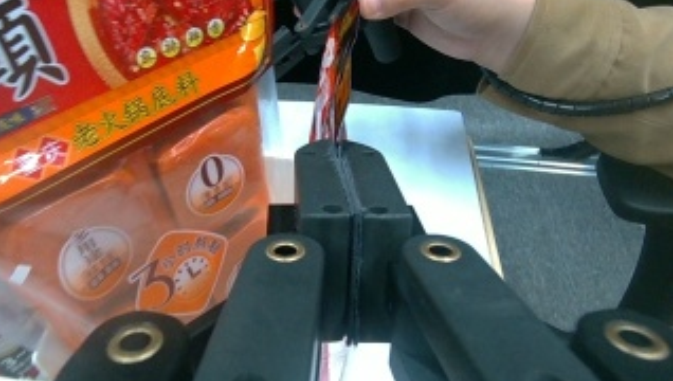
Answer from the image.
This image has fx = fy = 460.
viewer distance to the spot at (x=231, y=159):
236 mm
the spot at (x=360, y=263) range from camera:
92 mm
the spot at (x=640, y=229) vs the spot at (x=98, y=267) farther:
The spot at (x=640, y=229)
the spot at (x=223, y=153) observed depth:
230 mm
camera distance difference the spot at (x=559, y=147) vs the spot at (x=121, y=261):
1198 mm
